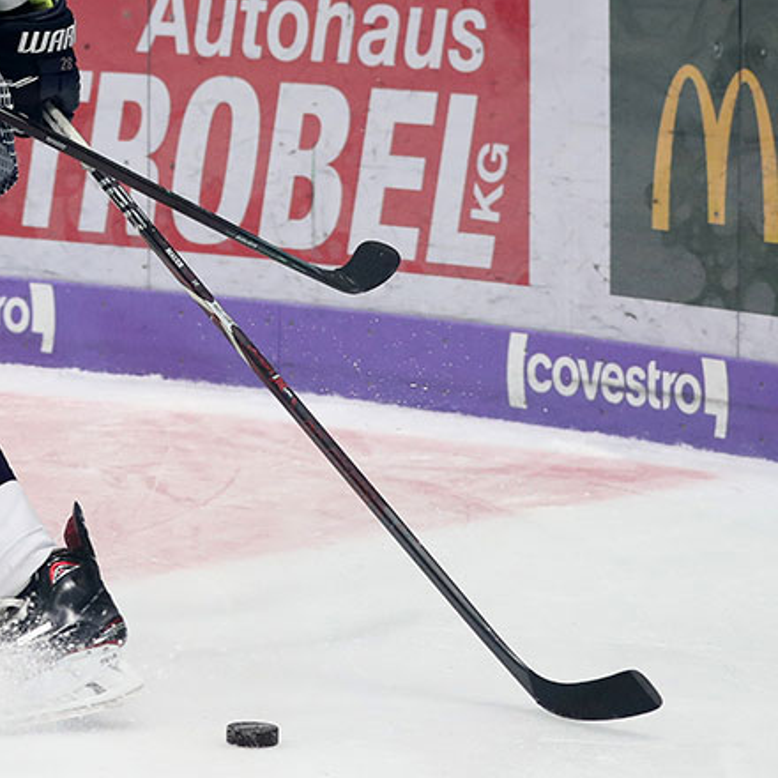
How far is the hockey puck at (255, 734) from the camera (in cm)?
659.8
